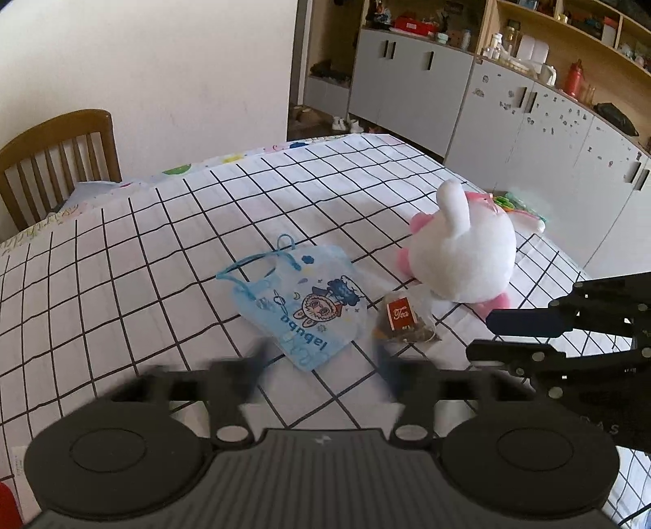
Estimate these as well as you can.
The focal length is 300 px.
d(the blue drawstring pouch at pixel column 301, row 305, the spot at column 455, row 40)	2183 mm
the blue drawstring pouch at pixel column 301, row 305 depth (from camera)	239 mm
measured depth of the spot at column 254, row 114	1064 mm
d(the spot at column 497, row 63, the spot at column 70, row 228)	2055 mm
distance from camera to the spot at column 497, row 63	1276 mm
